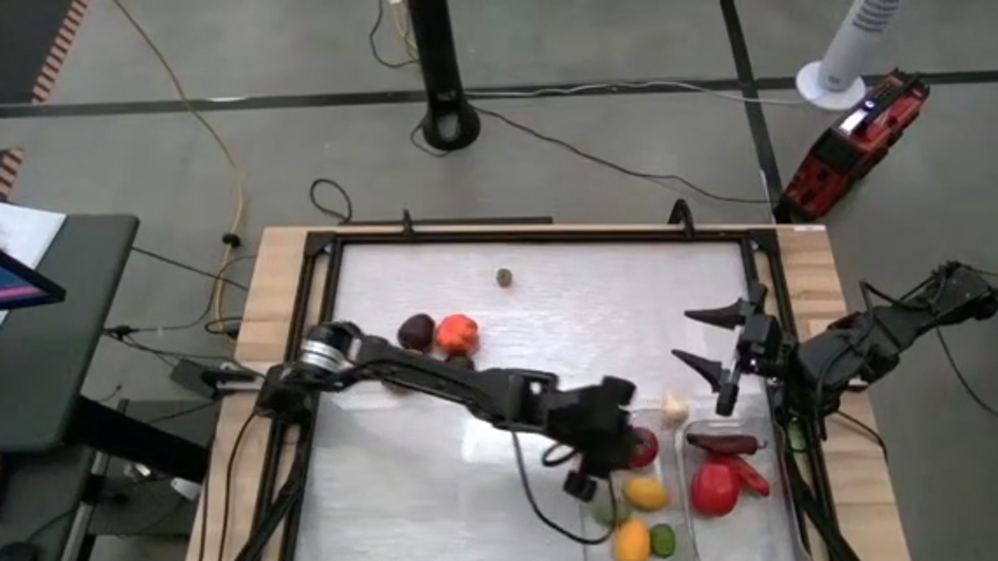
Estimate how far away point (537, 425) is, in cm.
72.6
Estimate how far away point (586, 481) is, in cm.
79.1
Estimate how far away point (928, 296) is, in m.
0.717
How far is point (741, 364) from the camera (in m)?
0.726
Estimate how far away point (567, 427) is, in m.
0.719
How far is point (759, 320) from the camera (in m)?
0.675
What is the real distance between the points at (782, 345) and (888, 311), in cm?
13.7
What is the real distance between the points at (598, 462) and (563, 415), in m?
0.134
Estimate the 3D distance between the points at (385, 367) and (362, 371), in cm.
2.7
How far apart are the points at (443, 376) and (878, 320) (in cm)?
54.5
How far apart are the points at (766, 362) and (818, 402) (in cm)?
30.3
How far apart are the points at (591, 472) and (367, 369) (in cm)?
35.2
